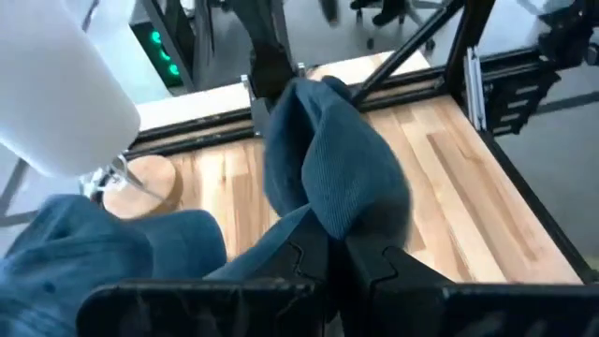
The surface at (263, 36) has a depth from the camera of 18.3 inches.
The 3D distance between the surface at (25, 70) and the surface at (157, 291) comes to 15.9 inches.
The 3D distance between the surface at (353, 47) and the surface at (527, 197) comes to 79.6 inches.
In the comparison between the surface at (353, 47) and the surface at (515, 213), the closer to the camera is the surface at (515, 213).
Measured from the camera, the surface at (25, 70) is 12.2 inches away.
Comparing the surface at (157, 291) with the surface at (527, 197), the object at greater depth is the surface at (527, 197).
The distance between the lens and the surface at (456, 274) is 17.6 inches.
